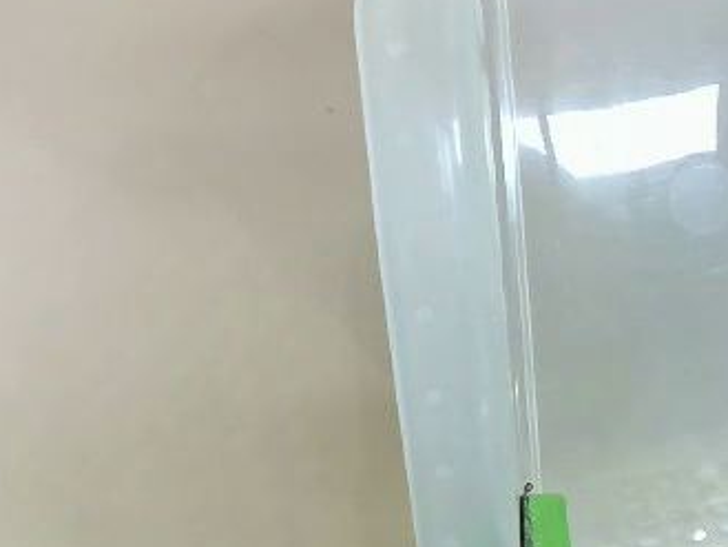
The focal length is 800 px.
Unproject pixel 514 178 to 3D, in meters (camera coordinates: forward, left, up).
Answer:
(0.188, -0.035, 0.023)

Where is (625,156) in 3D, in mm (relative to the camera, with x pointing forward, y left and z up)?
(178, -60, 28)

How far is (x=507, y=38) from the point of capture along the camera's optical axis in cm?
17.6

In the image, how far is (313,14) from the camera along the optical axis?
0.187 meters

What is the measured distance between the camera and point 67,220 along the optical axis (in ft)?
0.702

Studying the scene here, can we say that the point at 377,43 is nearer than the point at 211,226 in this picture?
Yes

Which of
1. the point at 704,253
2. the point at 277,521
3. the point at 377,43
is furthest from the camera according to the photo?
the point at 277,521

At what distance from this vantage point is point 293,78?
19.2cm

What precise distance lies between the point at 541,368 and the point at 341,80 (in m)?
0.087

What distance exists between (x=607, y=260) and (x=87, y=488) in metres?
0.169

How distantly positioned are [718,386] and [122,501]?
175mm

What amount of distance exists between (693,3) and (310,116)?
0.311 feet

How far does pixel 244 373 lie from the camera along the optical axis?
21.3 cm

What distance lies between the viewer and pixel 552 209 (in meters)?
0.185

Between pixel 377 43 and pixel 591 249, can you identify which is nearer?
pixel 377 43

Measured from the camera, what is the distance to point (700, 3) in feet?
0.542

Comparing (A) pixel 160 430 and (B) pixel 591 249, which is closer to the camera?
(B) pixel 591 249

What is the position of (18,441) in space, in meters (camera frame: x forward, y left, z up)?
(0.237, 0.112, -0.052)

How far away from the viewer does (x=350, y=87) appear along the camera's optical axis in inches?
7.46

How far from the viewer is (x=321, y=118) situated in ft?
0.632

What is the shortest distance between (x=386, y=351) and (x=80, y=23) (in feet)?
0.392

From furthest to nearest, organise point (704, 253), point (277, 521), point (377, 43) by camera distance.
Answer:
point (277, 521) > point (704, 253) > point (377, 43)
